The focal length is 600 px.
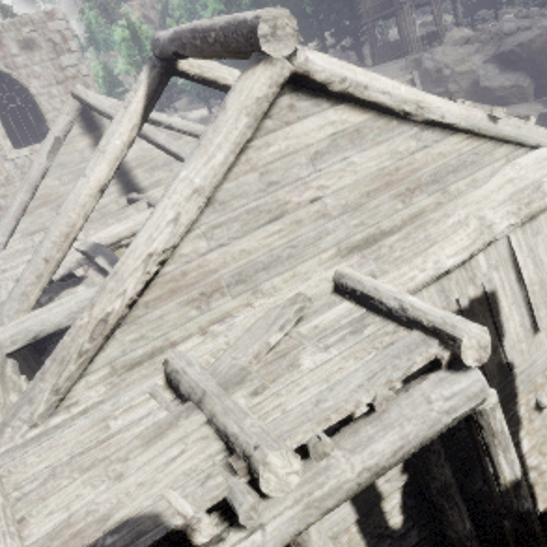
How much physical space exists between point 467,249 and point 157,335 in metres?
4.26

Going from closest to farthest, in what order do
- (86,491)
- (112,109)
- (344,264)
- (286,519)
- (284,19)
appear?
(286,519)
(86,491)
(284,19)
(344,264)
(112,109)

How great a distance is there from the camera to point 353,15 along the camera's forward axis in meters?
49.9

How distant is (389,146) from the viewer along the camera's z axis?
7.57 metres

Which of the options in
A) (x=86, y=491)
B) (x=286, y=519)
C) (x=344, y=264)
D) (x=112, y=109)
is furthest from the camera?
(x=112, y=109)

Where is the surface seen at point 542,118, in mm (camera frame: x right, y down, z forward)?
(11858, -6715, 25902)

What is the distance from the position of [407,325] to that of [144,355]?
2.91m

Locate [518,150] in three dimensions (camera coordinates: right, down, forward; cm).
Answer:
(356, -176, 853)

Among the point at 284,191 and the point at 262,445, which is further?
the point at 284,191

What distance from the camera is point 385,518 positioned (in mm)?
8079

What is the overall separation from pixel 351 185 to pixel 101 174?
16.2ft

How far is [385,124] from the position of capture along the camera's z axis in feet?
24.5

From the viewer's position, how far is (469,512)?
871 centimetres

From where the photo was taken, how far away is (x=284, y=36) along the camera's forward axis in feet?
21.0

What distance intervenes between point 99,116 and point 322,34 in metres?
33.3

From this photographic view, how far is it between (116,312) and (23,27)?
22822 mm

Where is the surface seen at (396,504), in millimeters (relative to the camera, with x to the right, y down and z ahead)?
(1786, 3374, 8147)

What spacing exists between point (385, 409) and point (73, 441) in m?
3.20

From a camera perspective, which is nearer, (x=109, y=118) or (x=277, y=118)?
(x=277, y=118)

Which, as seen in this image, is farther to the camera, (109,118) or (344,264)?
(109,118)

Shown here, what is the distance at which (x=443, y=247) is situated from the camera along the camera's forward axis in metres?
8.03

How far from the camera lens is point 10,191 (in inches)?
1057

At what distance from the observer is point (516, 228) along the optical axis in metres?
8.49
